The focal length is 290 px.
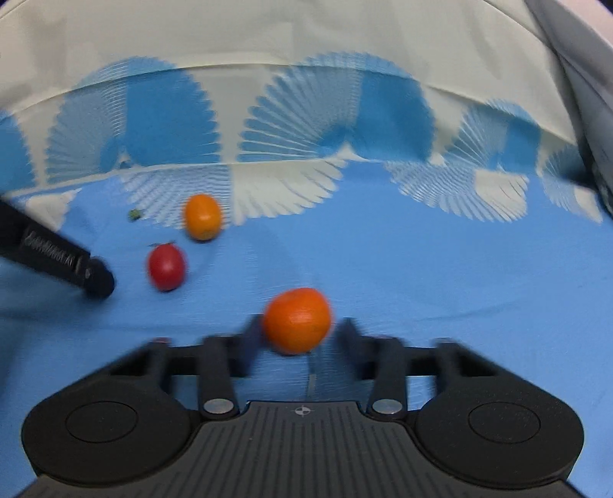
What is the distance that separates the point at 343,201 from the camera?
27.0cm

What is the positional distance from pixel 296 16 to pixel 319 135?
6.47 inches

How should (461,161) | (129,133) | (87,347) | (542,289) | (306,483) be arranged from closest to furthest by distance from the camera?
(306,483) < (87,347) < (542,289) < (129,133) < (461,161)

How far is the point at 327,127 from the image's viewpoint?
1.097ft

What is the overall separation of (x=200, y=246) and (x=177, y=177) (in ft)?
0.42

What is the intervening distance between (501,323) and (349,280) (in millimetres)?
116

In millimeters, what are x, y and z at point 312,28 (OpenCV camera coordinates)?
(10, -281, 271)

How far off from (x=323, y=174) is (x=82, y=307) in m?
0.27

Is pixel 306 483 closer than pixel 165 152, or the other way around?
pixel 306 483

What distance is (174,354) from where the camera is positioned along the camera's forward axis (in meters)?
0.08

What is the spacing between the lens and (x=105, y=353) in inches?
5.38

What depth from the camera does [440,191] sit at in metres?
0.30

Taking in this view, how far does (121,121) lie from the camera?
27.7 cm

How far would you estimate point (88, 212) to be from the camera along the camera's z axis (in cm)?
24.0

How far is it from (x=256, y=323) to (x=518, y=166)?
55.0 cm

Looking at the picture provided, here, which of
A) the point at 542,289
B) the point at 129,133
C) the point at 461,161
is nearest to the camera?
the point at 542,289

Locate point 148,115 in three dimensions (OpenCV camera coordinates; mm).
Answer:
(-191, -173, 284)

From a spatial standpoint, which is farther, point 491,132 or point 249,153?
point 491,132

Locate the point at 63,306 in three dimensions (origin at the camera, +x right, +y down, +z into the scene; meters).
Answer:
(-0.183, 0.038, 0.158)

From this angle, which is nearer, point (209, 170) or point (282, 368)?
point (282, 368)

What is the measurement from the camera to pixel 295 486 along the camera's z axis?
0.117 feet

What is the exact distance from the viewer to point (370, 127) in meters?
0.34

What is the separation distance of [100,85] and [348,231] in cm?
35.5
